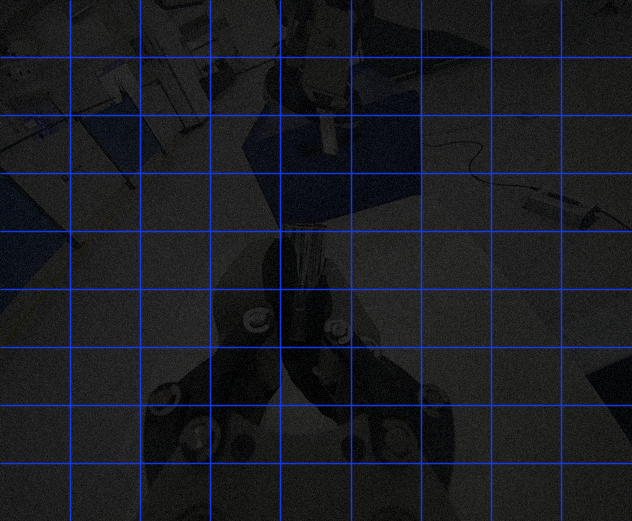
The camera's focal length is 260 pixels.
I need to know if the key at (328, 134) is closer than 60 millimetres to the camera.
no
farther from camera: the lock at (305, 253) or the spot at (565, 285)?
spot at (565, 285)
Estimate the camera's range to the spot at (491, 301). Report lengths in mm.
387
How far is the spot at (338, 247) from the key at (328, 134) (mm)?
445
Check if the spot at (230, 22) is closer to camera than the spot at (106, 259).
no
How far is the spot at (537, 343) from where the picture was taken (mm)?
328
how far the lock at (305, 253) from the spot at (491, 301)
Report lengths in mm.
388
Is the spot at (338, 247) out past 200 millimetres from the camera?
yes
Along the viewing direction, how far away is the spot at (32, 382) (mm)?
1411
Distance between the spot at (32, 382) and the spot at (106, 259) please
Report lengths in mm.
1202
